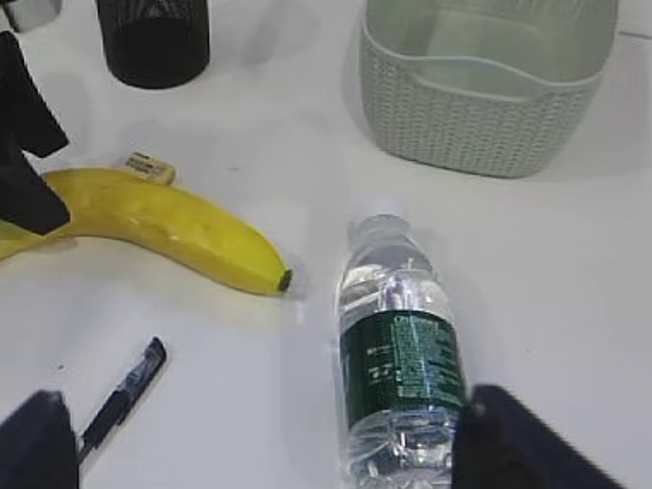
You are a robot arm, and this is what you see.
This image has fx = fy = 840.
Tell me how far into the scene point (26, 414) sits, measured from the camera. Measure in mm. 105 millimeters
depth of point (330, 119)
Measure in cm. 59.8 centimeters
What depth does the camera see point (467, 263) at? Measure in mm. 519 millimeters
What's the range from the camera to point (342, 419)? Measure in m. 0.443 meters
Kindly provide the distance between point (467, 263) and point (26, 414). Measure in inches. 17.0 inches
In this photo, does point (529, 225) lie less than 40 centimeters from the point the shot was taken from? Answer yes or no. No
